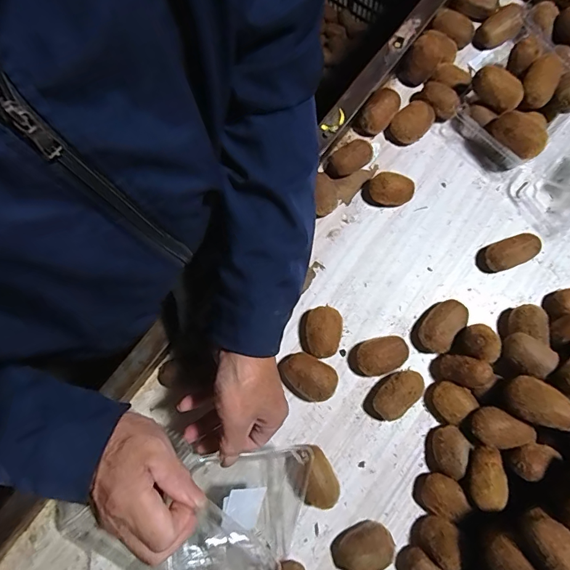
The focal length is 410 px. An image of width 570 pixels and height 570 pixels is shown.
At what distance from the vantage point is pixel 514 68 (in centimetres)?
50.6

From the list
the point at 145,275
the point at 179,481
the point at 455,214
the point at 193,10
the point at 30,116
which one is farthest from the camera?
the point at 455,214

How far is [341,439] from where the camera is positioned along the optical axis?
1.607 ft

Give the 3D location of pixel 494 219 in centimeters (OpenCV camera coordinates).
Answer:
(27.8, -8.6, 51.9)

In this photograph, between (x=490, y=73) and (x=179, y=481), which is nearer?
(x=179, y=481)

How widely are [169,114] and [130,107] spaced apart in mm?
23

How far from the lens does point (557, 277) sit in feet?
1.645

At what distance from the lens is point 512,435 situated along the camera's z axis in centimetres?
42.2

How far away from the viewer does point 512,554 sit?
0.369 metres

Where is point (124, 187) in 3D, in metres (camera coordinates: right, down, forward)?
(-0.093, -0.057, 0.249)

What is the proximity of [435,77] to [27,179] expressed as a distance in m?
0.516

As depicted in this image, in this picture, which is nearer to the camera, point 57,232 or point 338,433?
point 57,232

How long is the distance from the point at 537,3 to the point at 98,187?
2.066ft

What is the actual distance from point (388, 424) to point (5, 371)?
0.389 m

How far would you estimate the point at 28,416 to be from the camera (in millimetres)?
336

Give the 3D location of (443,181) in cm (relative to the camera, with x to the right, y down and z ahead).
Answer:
(21.6, -14.0, 53.5)

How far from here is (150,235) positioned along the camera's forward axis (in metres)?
0.289

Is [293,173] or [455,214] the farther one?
[455,214]

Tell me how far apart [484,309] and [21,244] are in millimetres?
481

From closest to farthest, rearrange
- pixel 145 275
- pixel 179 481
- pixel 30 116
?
pixel 30 116 → pixel 145 275 → pixel 179 481

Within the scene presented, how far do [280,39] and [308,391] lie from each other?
1.140 ft

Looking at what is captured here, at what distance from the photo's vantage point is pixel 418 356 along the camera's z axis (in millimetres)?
501

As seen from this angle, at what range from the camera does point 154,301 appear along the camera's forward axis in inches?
13.83
